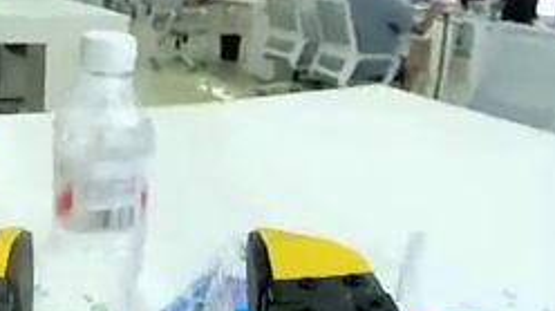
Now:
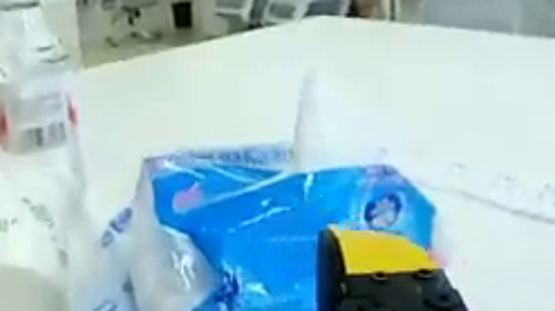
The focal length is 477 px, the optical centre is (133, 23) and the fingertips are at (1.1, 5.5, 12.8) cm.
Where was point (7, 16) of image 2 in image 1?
[93, 83]
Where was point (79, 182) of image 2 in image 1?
[136, 265]
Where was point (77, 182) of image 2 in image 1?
[134, 266]
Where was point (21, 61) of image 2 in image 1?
[103, 142]
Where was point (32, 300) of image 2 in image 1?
out of view
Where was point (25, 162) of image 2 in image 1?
[87, 245]
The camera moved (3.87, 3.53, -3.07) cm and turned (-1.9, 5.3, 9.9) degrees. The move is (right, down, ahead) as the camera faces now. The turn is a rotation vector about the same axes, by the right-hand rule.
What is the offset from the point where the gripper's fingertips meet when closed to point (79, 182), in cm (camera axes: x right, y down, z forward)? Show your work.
Same point in image 1: (136, 265)
Lens distortion: too large to triangulate
Estimated depth ≈ 30.7 cm
Right of the camera ≈ -3.6 cm
Down from the camera ≈ 10.7 cm
From the fingertips = (right, down, depth) − fingertips = (-3.6, 10.7, 30.7) − (1.1, 5.5, 12.8) = (-4.7, 5.2, 17.9) cm
Between the fingers? no
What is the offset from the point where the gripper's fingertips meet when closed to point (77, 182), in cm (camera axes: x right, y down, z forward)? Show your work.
Same point in image 1: (134, 266)
Lens distortion: too large to triangulate
Estimated depth ≈ 30.4 cm
Right of the camera ≈ -3.7 cm
Down from the camera ≈ 10.6 cm
From the fingertips = (right, down, depth) − fingertips = (-3.7, 10.6, 30.4) − (1.1, 5.5, 12.8) = (-4.8, 5.1, 17.6) cm
Between the fingers? no
